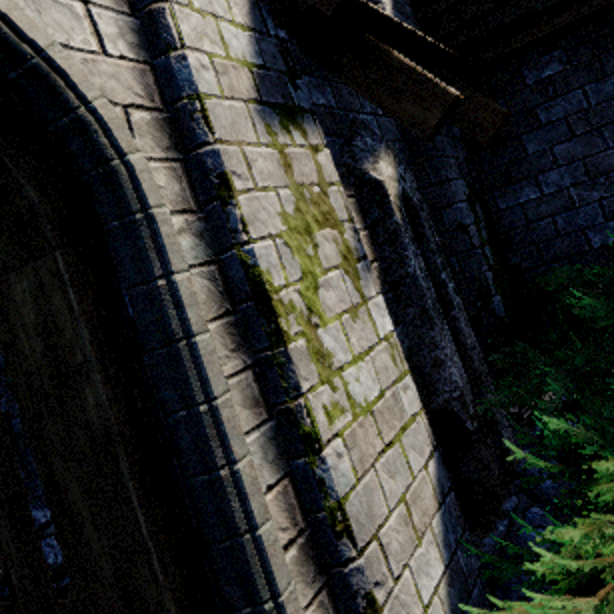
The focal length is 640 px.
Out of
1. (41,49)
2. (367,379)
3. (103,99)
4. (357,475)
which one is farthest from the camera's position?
(367,379)

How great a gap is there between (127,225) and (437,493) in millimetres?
1876

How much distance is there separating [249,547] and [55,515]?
1.91 feet

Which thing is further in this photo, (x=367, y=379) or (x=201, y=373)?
(x=367, y=379)

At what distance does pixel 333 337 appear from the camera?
8.34 ft

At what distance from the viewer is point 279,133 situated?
2.63 meters

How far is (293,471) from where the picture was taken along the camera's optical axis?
7.48 ft

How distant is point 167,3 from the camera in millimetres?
2186

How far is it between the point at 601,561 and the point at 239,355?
56.1 inches

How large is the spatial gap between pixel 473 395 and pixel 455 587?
133 cm

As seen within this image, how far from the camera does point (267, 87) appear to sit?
105 inches

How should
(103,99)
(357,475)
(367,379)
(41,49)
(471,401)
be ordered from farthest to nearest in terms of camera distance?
(471,401) > (367,379) > (357,475) > (103,99) > (41,49)

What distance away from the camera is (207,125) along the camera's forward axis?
86.8 inches

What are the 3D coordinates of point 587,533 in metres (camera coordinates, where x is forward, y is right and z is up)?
(2.39, 0.97, -0.76)

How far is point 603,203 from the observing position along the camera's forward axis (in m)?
5.31

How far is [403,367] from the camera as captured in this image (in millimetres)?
3024

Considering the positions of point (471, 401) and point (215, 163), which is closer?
point (215, 163)

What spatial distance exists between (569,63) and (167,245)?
4.64m

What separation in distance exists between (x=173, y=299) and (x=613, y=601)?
1.72m

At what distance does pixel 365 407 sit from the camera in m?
2.61

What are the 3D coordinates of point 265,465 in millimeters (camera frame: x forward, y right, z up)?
(2158, -138, -491)

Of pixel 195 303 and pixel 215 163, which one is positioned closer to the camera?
pixel 195 303

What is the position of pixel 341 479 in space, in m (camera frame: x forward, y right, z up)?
(2.31, 0.11, -0.57)
